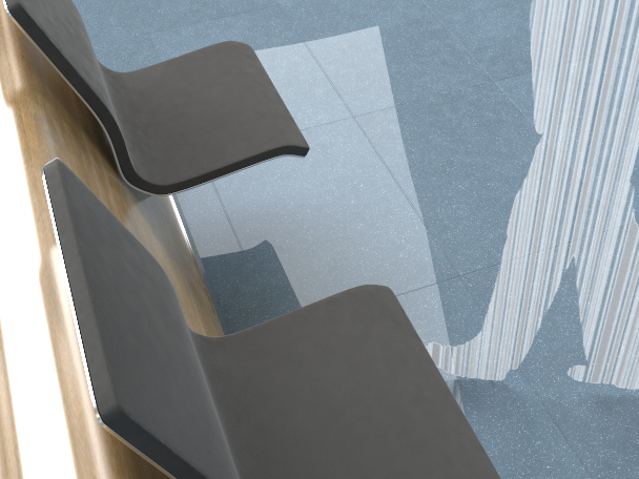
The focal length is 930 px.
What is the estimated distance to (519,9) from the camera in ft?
10.9

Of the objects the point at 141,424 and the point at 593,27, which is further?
the point at 593,27

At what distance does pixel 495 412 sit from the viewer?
2.10 meters

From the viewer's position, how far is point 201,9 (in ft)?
11.2

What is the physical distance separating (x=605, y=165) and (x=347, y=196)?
1053 mm

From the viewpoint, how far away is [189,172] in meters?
2.14

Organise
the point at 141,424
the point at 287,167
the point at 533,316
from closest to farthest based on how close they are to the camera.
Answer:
the point at 141,424
the point at 533,316
the point at 287,167

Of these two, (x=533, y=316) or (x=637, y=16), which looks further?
(x=533, y=316)

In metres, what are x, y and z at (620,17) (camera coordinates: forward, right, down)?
(1.47, 0.48, -0.36)

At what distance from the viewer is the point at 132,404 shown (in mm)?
1107

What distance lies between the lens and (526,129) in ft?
9.27

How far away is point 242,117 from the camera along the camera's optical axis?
7.39 feet

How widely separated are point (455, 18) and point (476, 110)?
555 mm

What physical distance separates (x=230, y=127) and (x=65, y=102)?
1.39 ft

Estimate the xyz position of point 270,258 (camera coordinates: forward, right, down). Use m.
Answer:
(2.48, -0.13, 0.05)

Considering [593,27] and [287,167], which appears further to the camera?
[287,167]

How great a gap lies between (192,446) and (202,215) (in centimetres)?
143

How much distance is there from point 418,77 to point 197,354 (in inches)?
65.0

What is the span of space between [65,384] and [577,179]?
0.99m

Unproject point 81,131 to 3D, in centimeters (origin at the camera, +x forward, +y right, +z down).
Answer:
(195, -50, -22)

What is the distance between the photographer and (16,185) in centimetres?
151

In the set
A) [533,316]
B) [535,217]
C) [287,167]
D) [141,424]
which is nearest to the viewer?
[141,424]

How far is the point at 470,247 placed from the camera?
2478mm
